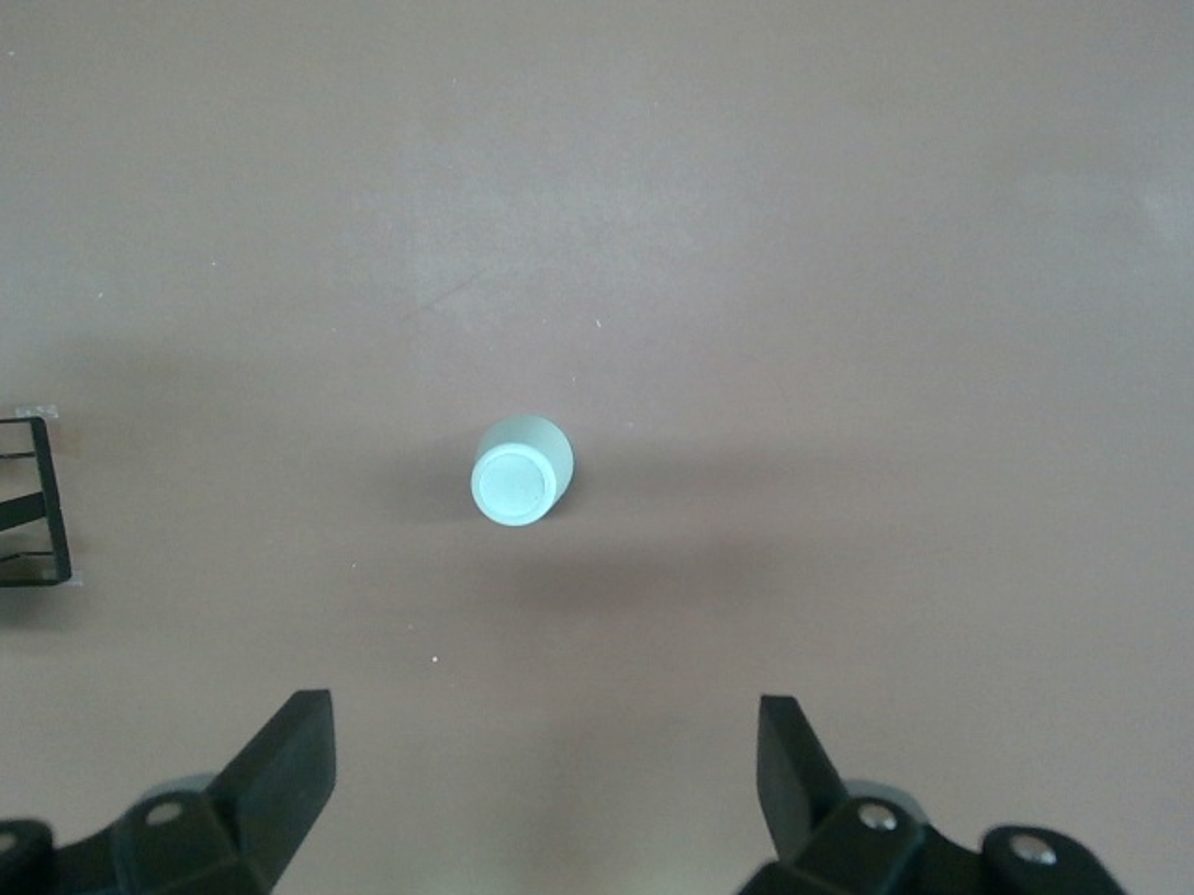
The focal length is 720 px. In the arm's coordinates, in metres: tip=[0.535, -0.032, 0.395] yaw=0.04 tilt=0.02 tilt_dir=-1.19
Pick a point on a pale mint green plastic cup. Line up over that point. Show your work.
Pale mint green plastic cup: pixel (525, 455)
Where the gripper would land: (579, 459)
Error right in the image ≈ -0.034 m
Error up in the image ≈ 0.015 m
Image right, in the arm's axes = (cos(yaw), sin(yaw)) = (cos(0.04), sin(0.04)) = (0.999, 0.040)
Image up, in the arm's axes = (-sin(yaw), cos(yaw)) = (-0.040, 0.999)
Move = error right · image right + error up · image up = -0.034 · (0.999, 0.040) + 0.015 · (-0.040, 0.999) = (-0.035, 0.014) m
Target = tip + move = (0.535, -0.032) + (-0.035, 0.014) = (0.500, -0.018) m
Length of the move = √((-0.035)² + 0.014²) = 0.038 m
Lined up already (within 0.02 m)? 0.038 ≥ 0.02, so no
